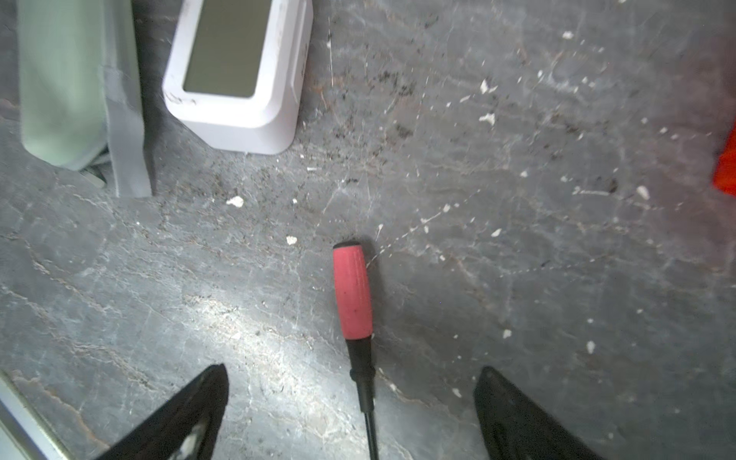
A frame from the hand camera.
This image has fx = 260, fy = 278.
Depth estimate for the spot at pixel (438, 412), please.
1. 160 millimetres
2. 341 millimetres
1.
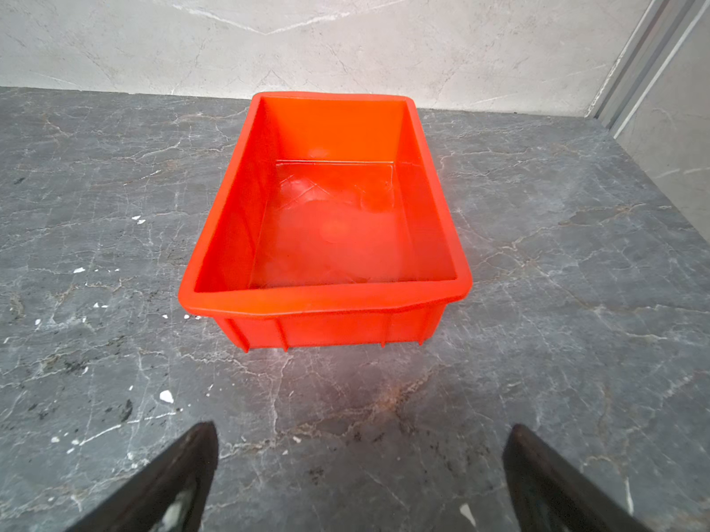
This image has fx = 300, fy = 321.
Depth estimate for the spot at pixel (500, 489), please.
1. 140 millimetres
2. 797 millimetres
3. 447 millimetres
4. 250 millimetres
1.
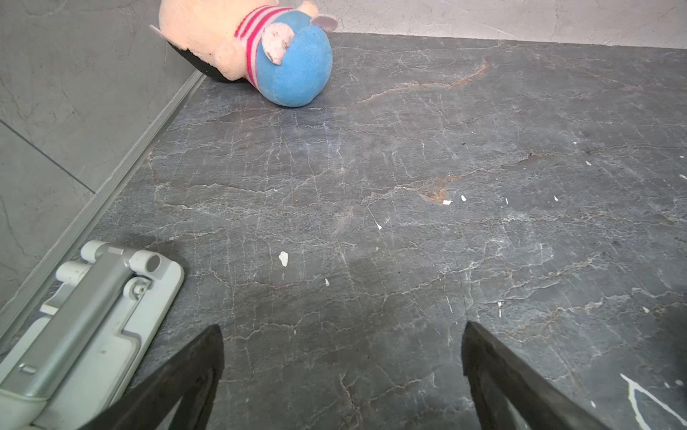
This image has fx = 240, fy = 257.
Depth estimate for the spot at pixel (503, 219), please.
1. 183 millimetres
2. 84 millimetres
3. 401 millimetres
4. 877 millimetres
1.
